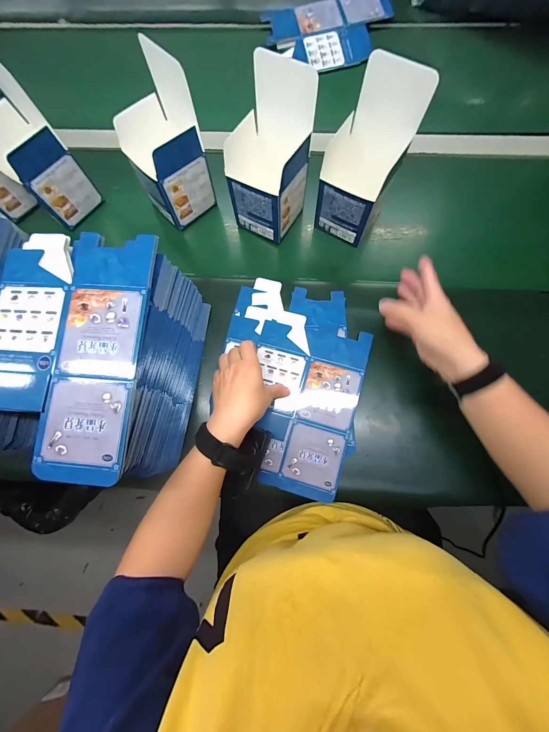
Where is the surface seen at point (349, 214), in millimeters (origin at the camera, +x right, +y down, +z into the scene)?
(106, -216, 402)

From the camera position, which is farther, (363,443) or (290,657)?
(363,443)

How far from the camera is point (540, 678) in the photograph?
6.24 inches

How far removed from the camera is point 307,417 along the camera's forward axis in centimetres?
39.5

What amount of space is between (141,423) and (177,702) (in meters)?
0.23

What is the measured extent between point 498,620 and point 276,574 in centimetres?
15.6

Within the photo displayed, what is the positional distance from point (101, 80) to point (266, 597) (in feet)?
3.25

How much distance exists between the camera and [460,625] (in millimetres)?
186

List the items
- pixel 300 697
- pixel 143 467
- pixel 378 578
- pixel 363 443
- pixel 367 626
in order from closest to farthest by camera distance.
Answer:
pixel 300 697 → pixel 367 626 → pixel 378 578 → pixel 143 467 → pixel 363 443

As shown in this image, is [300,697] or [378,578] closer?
[300,697]

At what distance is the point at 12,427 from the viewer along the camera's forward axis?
346mm

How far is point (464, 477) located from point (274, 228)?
1.464ft

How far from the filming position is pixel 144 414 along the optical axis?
32.8 cm

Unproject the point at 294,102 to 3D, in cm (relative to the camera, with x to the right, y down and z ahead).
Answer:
(2.4, -30.9, 33.1)

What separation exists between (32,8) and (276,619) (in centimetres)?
111.3

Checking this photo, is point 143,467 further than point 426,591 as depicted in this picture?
Yes

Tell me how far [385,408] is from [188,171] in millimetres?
436

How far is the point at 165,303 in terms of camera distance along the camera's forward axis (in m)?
0.33

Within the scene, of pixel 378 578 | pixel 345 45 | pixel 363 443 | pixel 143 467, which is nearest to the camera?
pixel 378 578

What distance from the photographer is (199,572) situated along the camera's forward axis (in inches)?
19.23

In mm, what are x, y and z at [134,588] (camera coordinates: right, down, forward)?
(-136, 215, 273)

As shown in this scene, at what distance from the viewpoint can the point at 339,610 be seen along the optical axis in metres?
0.21

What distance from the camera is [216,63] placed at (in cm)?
58.1
